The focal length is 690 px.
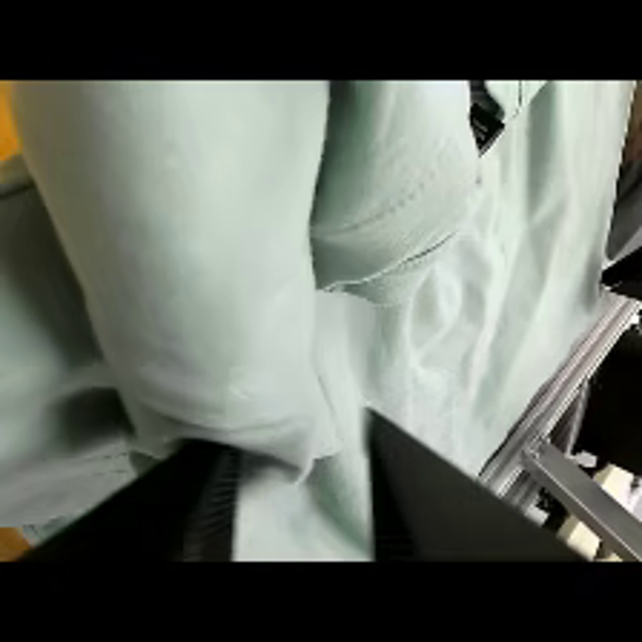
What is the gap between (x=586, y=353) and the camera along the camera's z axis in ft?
2.210

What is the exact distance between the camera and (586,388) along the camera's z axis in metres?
0.675

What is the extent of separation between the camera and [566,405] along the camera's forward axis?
638 millimetres

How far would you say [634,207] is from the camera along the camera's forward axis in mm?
667

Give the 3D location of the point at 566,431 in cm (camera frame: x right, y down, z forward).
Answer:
(26.9, 10.0, 69.4)

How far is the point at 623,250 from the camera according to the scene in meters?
0.665

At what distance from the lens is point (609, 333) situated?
2.279 feet

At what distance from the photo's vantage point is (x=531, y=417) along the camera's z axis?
0.618 m

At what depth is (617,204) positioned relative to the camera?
630 mm

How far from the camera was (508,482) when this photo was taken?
577 millimetres
